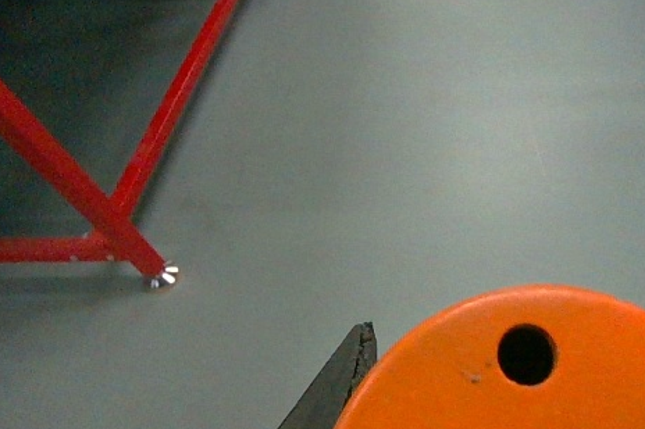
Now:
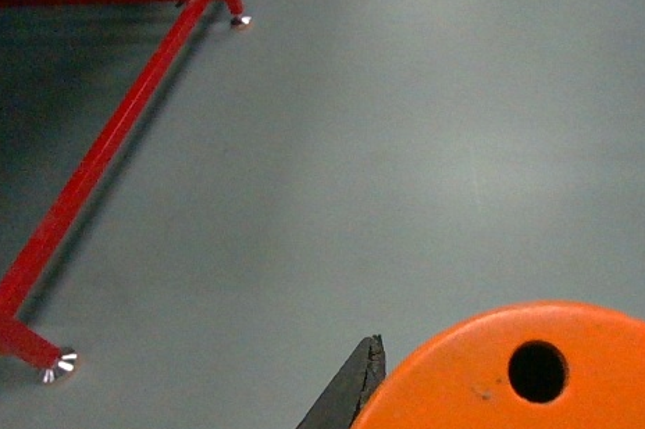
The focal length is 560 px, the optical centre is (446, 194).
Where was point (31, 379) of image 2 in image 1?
[138, 289]
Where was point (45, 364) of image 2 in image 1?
[152, 275]
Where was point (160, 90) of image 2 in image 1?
[216, 42]
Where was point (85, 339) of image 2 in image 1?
[182, 256]
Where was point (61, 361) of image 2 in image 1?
[165, 273]
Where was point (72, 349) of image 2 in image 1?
[172, 263]
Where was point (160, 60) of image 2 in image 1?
[221, 9]
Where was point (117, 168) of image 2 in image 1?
[186, 110]
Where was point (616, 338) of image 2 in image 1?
on the gripper
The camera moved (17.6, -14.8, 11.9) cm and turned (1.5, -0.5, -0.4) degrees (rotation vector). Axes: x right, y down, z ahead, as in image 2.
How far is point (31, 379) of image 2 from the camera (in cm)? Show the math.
Match in image 1: (138, 289)
Lens distortion: small
Without the rotation = (138, 289) rotated by (-1.5, 0.5, 0.4) degrees = (142, 302)
Shift in x = 142 - 31 = 111 px
Pixels from centre = 142 - 446 = -304 px
Depth = (focal length · move right - pixels from centre · move ahead) / shift = (560 · 17.6 - (-304) · 11.9) / 111 = (9856 - (-3617.6)) / 111 = 13473.6 / 111 = 121.4 cm
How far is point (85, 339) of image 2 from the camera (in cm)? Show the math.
Match in image 1: (182, 256)
Lens distortion: small
Without the rotation = (182, 256) rotated by (-1.5, 0.5, 0.4) degrees = (187, 269)
Shift in x = 187 - 85 = 102 px
Pixels from centre = 187 - 446 = -259 px
Depth = (focal length · move right - pixels from centre · move ahead) / shift = (560 · 17.6 - (-259) · 11.9) / 102 = (9856 - (-3082.1)) / 102 = 12938.1 / 102 = 126.8 cm
